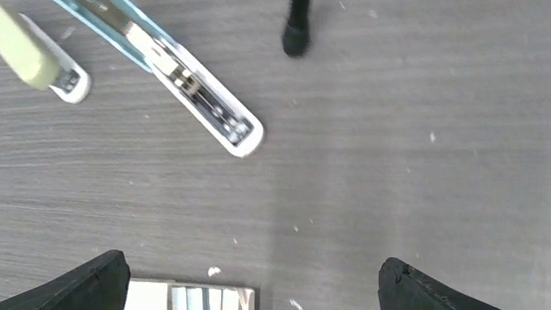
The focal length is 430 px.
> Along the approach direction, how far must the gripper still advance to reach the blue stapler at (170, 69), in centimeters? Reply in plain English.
I'd say 18.0 cm.
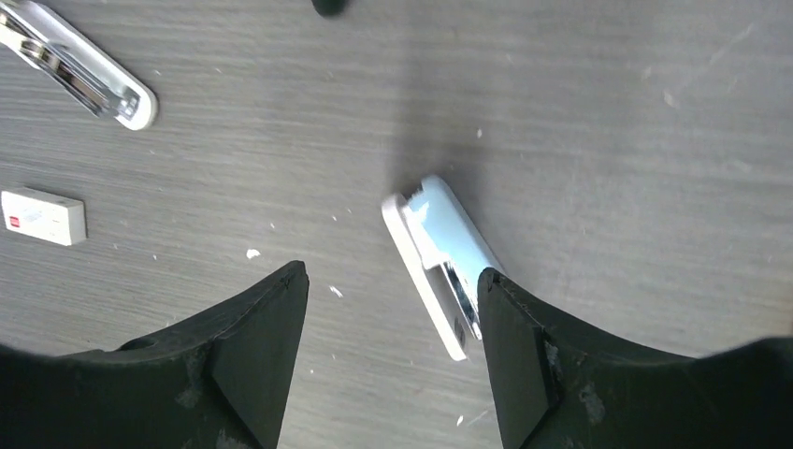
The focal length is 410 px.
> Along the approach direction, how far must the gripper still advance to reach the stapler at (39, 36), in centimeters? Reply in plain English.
I'd say 16.3 cm.
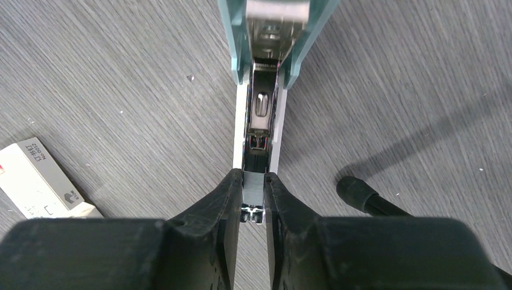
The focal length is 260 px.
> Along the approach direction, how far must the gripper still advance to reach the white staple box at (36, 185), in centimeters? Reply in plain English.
I'd say 0.5 cm.
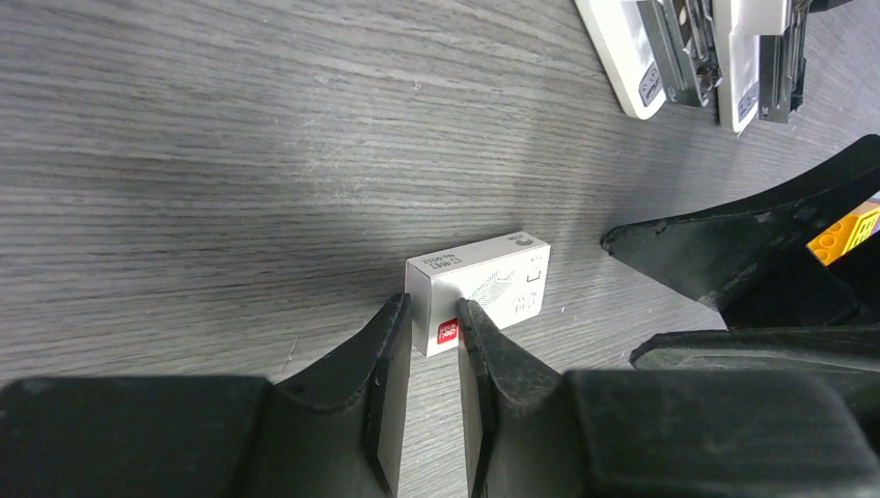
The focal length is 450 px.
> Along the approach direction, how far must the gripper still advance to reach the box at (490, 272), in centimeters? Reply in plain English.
I'd say 1.1 cm.
